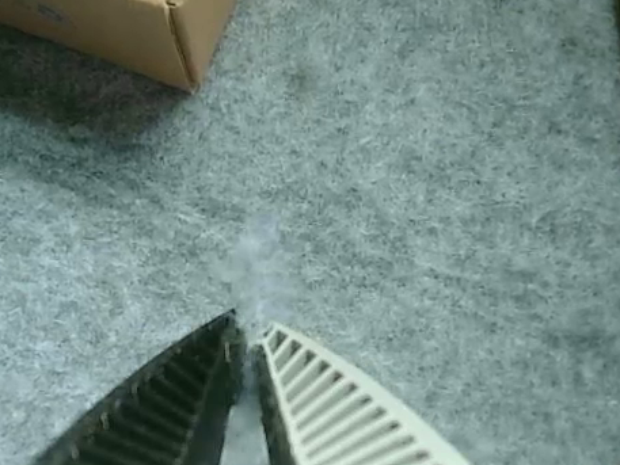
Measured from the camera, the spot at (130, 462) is 89 mm away.
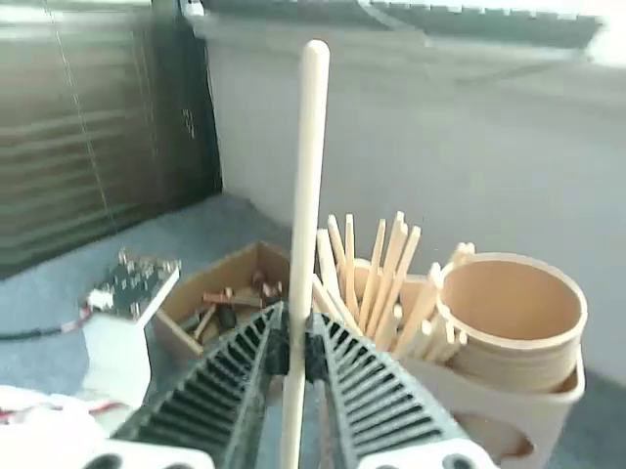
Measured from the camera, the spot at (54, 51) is 538 mm away.
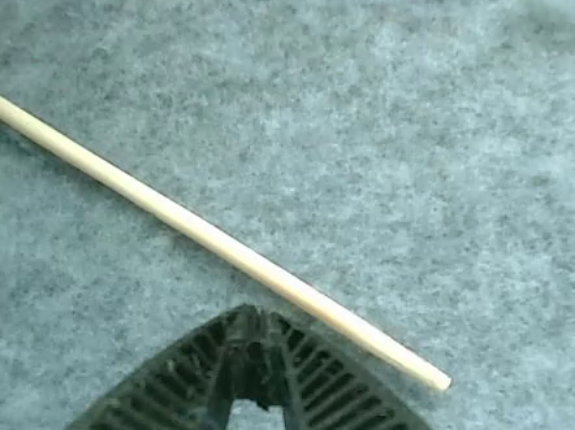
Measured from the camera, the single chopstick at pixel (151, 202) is 156 mm away.
